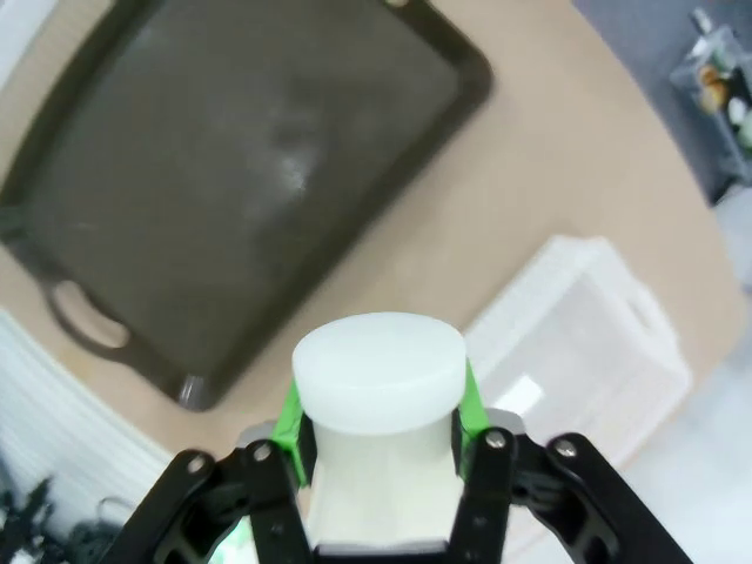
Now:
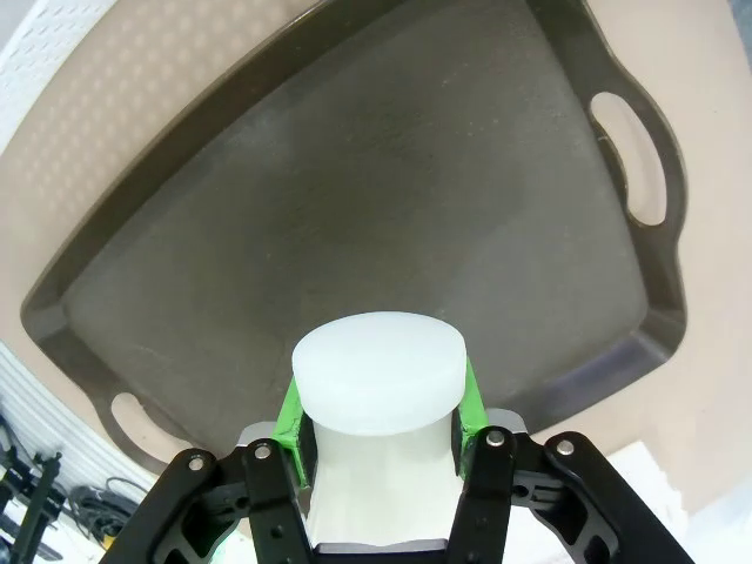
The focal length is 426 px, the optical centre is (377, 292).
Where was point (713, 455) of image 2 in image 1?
[677, 274]
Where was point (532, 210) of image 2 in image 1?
[319, 28]
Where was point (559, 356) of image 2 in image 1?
[400, 140]
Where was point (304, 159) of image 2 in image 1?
[167, 43]
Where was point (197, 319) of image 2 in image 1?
[112, 183]
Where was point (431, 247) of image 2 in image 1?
[256, 71]
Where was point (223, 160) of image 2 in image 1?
[122, 60]
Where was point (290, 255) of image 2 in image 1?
[166, 107]
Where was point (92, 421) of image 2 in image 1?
[44, 346]
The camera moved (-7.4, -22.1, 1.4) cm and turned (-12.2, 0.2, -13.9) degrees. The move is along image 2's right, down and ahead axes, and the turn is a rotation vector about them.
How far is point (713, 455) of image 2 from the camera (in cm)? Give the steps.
Same point in image 1: (677, 274)
Lens distortion: too large to triangulate
Estimated depth ~ 37.4 cm
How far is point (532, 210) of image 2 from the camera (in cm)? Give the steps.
Same point in image 1: (319, 28)
Lens distortion: too large to triangulate
Estimated depth ~ 22.0 cm
